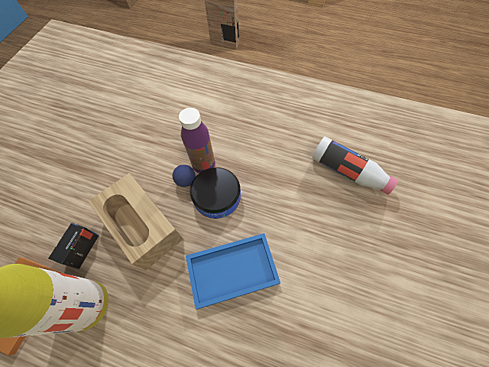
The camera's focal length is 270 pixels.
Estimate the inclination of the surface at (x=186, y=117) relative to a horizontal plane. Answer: ~0°
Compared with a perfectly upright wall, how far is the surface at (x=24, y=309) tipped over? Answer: ~27°
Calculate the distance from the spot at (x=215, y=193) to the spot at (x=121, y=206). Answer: ~163 mm
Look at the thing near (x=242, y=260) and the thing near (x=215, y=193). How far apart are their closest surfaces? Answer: ~48 mm
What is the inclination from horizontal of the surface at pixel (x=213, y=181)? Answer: ~0°
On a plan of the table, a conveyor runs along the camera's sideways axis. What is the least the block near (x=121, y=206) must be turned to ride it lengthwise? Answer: ~48°
